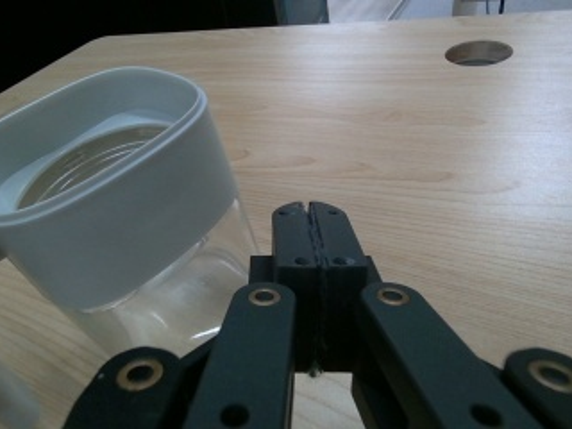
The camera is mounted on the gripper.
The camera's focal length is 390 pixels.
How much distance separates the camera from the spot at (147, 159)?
0.10 m
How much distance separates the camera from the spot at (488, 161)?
0.22 m
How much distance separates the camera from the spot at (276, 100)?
0.33 m
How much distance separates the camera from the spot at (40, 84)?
0.48 m
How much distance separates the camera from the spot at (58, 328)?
0.19 m
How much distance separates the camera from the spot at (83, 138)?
0.14 m
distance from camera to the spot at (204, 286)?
0.20 m
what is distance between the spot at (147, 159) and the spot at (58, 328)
0.15 m
